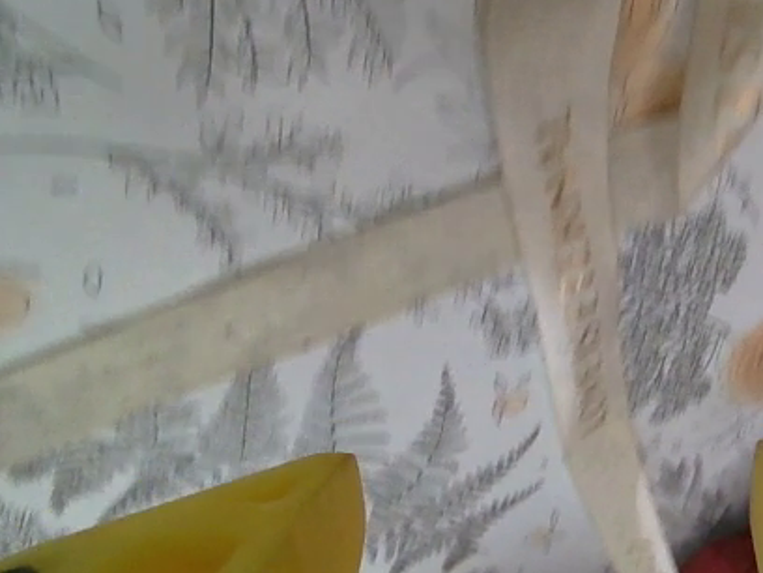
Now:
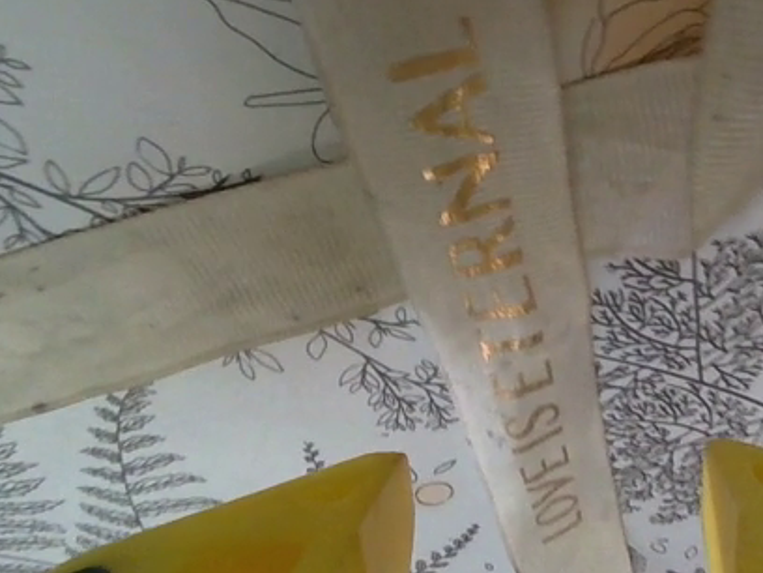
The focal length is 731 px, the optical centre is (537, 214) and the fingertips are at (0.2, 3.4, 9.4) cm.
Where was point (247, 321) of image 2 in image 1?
[427, 282]
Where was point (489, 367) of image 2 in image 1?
[563, 301]
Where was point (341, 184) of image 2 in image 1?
[491, 199]
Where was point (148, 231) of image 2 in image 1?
[384, 232]
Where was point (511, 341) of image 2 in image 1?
[576, 283]
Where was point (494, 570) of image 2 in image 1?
[549, 463]
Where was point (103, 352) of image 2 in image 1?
[342, 308]
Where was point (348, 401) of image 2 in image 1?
[473, 333]
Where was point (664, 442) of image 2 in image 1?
[656, 359]
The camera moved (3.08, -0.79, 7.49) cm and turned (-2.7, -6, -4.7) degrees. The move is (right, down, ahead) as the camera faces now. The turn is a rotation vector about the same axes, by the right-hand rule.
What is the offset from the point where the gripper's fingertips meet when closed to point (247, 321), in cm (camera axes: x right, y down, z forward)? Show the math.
Match in image 1: (427, 282)
Lens distortion: small
With the camera's turn undone = (427, 282) rotated by (2.7, 6, 4.7) degrees = (501, 241)
Parallax in x = 501 - 247 = 254 px
Pixels from centre = 501 - 537 = -36 px
Depth = (focal length · move right - pixels from centre · move ahead) / parallax = (731 · 3.08 - (-36) · 7.49) / 254 = (2251.48 - (-269.64)) / 254 = 2521.12 / 254 = 9.9 cm
Right of the camera = (x - centre x) · depth / focal length = (247 - 537) · 9.9 / 731 = -3.9 cm
Down from the camera = (y - centre y) · depth / focal length = (321 - 214) · 9.9 / 731 = 1.4 cm
From the fingertips = (right, down, depth) - fingertips = (-3.9, 1.4, 9.9) - (0.2, 3.4, 9.4) = (-4.1, -2.0, 0.5) cm
Is that point where the fingertips would close? maybe
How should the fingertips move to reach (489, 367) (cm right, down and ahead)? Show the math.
Match in image 1: (563, 301)
Lens distortion: small
With the camera's turn undone = (563, 301) rotated by (2.7, 6, 4.7) degrees = (634, 272)
Parallax in x = 634 - 489 = 145 px
Pixels from centre = 634 - 537 = 97 px
Depth = (focal length · move right - pixels from centre · move ahead) / parallax = (731 · 3.08 - 97 · 7.49) / 145 = (2251.48 - 726.53) / 145 = 1524.95 / 145 = 10.5 cm
Right of the camera = (x - centre x) · depth / focal length = (489 - 537) · 10.5 / 731 = -0.7 cm
Down from the camera = (y - centre y) · depth / focal length = (367 - 214) · 10.5 / 731 = 2.2 cm
From the fingertips = (right, down, depth) - fingertips = (-0.7, 2.2, 10.5) - (0.2, 3.4, 9.4) = (-0.9, -1.2, 1.1) cm
Is that point where the fingertips would close? no
